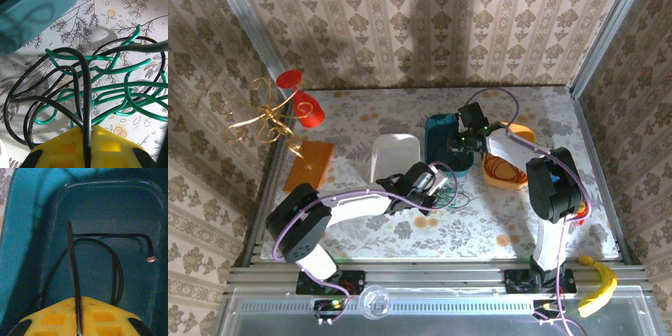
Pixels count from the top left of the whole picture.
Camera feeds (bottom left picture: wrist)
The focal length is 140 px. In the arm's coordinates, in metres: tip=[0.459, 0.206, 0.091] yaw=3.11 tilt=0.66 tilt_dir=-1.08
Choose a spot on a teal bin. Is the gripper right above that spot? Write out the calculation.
Teal bin: at (20, 238)
Where the gripper would land: (100, 289)
Gap right in the image ≈ -0.076 m
Gap up in the image ≈ 0.058 m
Image right, in the arm's axes = (cos(yaw), sin(yaw)) = (cos(3.11), sin(3.11)) = (-1.000, 0.032)
Image up, in the arm's axes = (-sin(yaw), cos(yaw)) = (-0.032, -1.000)
Move = gap right × image right + gap up × image up = -0.076 × (-1.000, 0.032) + 0.058 × (-0.032, -1.000) = (0.074, -0.060) m
New position = tip + move = (0.459, 0.206) + (0.074, -0.060) = (0.533, 0.146) m
Distance to move = √(0.074² + (-0.060)²) = 0.095 m
Lined up (within 0.02 m)? 0.095 ≥ 0.02, so no
